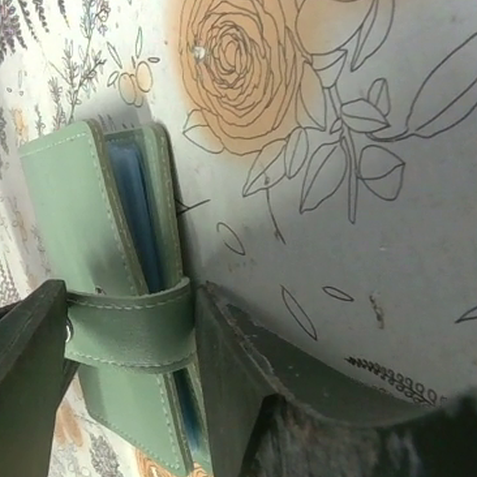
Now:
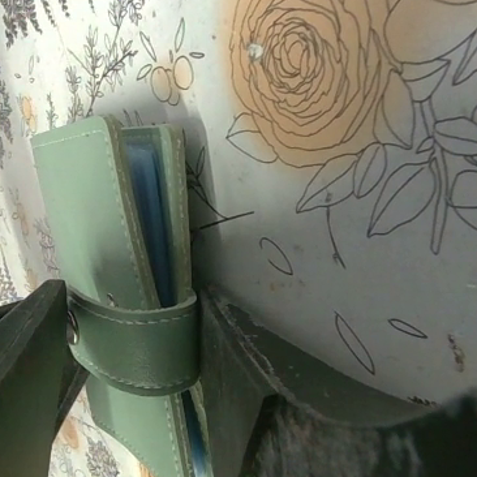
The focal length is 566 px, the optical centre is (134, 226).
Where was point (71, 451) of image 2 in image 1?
[76, 449]
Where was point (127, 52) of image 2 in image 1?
[97, 61]
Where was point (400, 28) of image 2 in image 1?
[307, 24]
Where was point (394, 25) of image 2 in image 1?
[302, 22]
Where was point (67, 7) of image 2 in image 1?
[46, 23]
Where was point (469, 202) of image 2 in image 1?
[373, 174]
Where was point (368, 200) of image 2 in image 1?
[297, 179]
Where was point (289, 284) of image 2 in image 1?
[243, 264]
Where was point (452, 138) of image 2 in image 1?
[355, 118]
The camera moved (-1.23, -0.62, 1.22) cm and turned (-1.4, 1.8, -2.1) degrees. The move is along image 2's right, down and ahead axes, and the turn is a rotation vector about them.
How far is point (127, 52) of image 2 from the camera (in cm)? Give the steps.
In image 1: (97, 61)
Lens distortion: small
Corrected for the turn = (97, 61) rotated by (1.4, -1.8, 2.1) degrees = (85, 44)
Shift in x = 85 − 127 = -42 px
Pixels from centre = 85 − 134 = -49 px
Depth = (focal length × move right − pixels from centre × move ahead) ÷ shift = (566 × (-1.23) − (-49) × 1.22) ÷ (-42) = (-696.18 − (-59.78)) ÷ (-42) = -636.4 ÷ (-42) = 15.2 cm
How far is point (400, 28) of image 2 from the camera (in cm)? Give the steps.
In image 1: (307, 24)
Lens distortion: small
Corrected for the turn = (307, 24) rotated by (1.4, -1.8, 2.1) degrees = (297, 16)
Shift in x = 297 − 400 = -103 px
Pixels from centre = 297 − 134 = 163 px
Depth = (focal length × move right − pixels from centre × move ahead) ÷ shift = (566 × (-1.23) − 163 × 1.22) ÷ (-103) = (-696.18 − 198.86) ÷ (-103) = -895.04 ÷ (-103) = 8.7 cm
